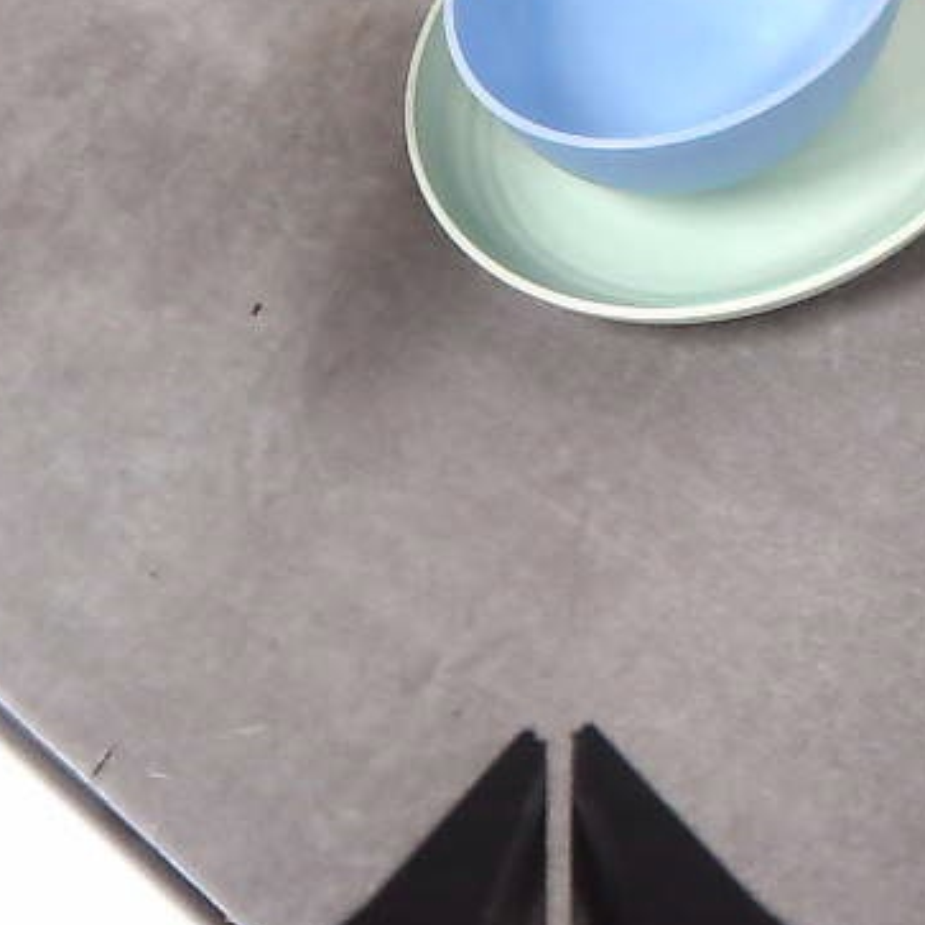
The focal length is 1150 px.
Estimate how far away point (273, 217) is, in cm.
41.5
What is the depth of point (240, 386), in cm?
39.0
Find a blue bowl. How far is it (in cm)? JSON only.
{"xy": [666, 34], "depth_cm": 37.8}
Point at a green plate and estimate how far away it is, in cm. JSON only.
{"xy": [745, 250], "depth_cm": 34.1}
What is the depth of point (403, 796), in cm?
31.8
